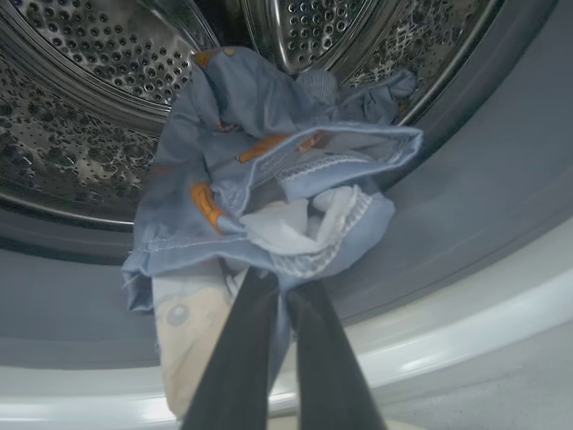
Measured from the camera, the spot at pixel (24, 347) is 14.9 centimetres away.
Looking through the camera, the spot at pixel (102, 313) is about 18.0 centimetres away.
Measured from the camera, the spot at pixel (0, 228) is 17.5 centimetres away.
